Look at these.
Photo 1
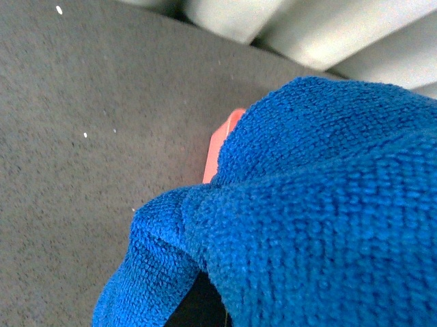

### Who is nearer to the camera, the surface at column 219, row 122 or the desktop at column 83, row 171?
desktop at column 83, row 171

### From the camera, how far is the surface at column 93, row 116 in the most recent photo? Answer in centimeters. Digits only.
36.5

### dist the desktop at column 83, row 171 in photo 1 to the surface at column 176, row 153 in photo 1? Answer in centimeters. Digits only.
12.7

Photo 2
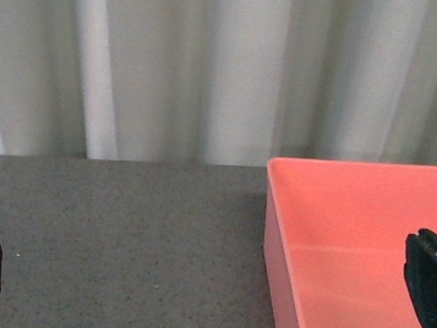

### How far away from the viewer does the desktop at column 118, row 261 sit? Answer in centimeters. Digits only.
49.9

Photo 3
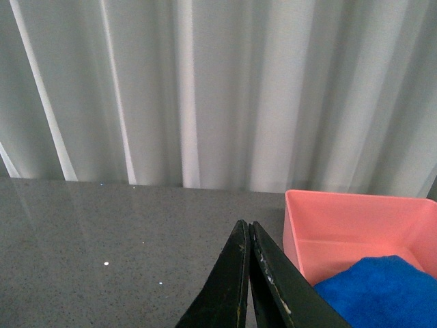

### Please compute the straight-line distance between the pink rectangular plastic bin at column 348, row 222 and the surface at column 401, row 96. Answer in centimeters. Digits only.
28.4

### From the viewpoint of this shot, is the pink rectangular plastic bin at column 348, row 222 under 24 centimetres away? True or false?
False.

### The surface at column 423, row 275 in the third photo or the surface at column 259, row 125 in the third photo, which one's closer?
surface at column 423, row 275 in the third photo

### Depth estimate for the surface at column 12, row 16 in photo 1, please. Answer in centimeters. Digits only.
34.1

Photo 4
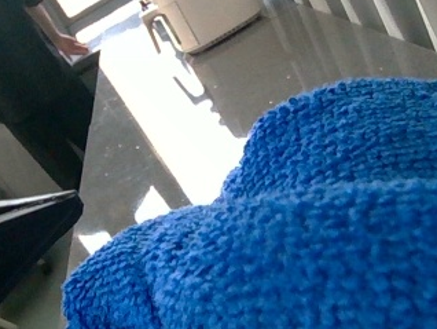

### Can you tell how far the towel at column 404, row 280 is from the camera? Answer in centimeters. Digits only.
5.9

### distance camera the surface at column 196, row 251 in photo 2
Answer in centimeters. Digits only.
52.3

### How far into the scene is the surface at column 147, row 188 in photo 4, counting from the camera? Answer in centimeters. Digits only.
90.2

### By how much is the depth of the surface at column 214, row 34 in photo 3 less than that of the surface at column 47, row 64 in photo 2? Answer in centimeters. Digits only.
11.5

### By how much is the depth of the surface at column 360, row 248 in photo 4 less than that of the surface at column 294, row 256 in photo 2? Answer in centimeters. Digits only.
47.0

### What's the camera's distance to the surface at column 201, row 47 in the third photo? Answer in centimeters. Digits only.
49.3

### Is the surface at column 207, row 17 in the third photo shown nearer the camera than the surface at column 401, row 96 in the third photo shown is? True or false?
True.

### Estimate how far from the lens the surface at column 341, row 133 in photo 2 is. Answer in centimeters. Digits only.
66.2

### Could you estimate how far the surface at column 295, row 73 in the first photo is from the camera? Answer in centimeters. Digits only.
47.9

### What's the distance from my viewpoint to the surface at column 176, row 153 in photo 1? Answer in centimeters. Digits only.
40.0

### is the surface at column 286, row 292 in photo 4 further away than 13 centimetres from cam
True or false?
False.

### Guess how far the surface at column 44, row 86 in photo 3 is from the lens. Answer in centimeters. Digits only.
54.2

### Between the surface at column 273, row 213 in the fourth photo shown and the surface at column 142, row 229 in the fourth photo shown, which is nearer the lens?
surface at column 273, row 213 in the fourth photo shown

